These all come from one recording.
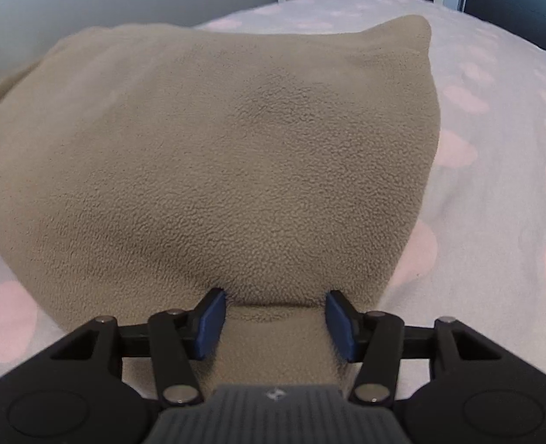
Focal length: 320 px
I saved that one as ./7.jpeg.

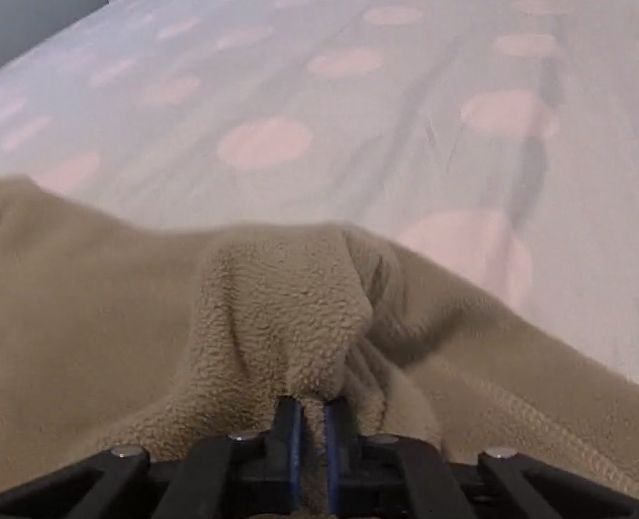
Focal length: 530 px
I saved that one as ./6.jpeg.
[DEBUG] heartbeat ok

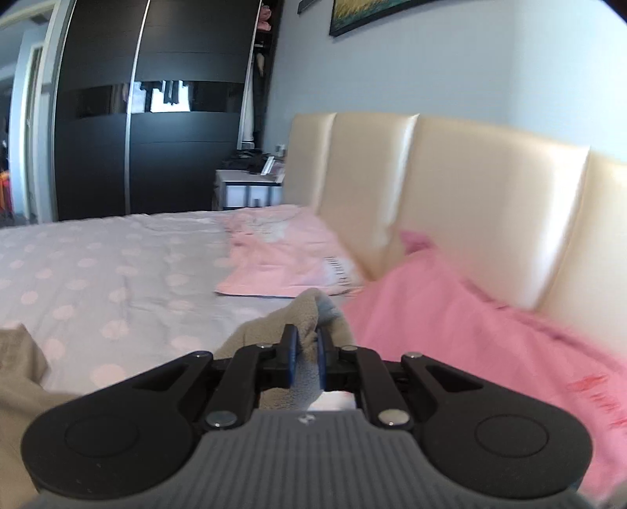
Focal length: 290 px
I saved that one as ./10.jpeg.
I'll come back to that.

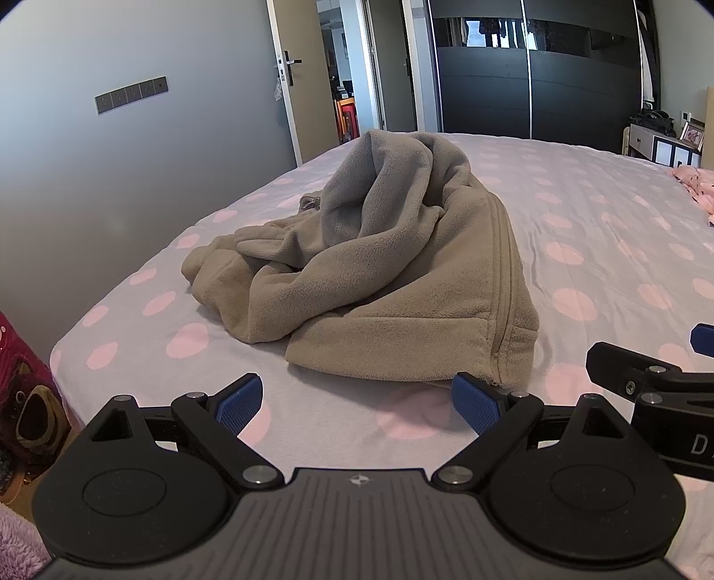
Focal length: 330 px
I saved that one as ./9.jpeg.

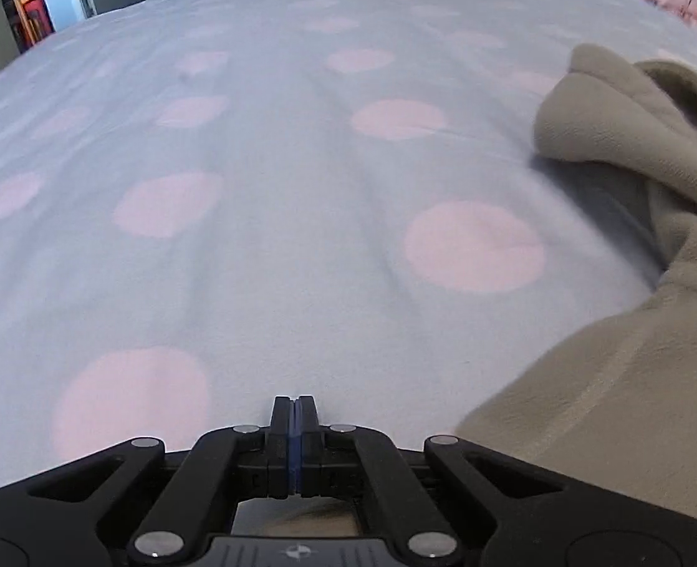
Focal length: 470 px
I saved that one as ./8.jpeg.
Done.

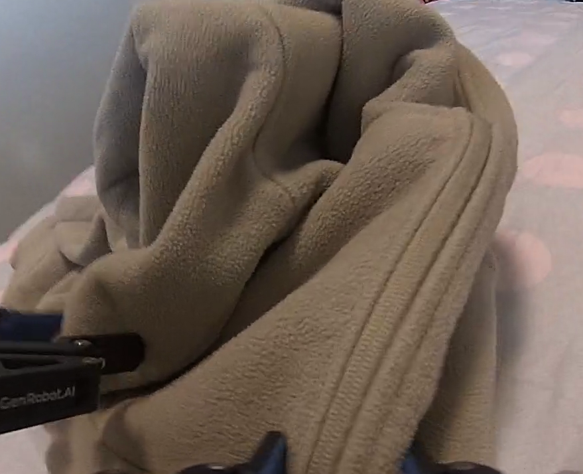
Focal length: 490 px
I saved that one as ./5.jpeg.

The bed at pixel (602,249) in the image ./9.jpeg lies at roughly 533mm from the camera.
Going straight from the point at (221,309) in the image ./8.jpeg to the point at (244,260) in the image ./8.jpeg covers 35mm.
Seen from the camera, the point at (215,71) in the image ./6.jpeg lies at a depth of 531mm.
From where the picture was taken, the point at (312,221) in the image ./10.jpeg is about 1101mm away.
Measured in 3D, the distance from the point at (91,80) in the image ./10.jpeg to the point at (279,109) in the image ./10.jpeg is 1515mm.
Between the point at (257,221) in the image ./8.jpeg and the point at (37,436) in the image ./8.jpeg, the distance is 169mm.
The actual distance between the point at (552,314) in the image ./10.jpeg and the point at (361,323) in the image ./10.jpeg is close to 379mm.
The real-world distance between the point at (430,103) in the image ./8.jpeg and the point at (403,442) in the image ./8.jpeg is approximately 295mm.
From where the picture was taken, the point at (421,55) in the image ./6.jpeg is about 463mm away.
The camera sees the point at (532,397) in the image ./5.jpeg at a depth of 256mm.
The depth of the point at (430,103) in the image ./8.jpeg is 368mm.
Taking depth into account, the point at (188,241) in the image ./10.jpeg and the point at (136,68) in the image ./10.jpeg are 1646mm apart.
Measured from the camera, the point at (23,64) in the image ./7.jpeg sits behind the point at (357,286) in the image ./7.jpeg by 735mm.
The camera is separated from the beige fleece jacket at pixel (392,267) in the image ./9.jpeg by 365mm.
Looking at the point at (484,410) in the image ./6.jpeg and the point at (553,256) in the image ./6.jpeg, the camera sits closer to the point at (484,410) in the image ./6.jpeg.
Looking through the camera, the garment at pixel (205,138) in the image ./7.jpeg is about 154mm away.
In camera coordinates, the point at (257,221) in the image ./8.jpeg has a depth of 266mm.
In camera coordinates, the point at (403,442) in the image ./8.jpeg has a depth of 167mm.
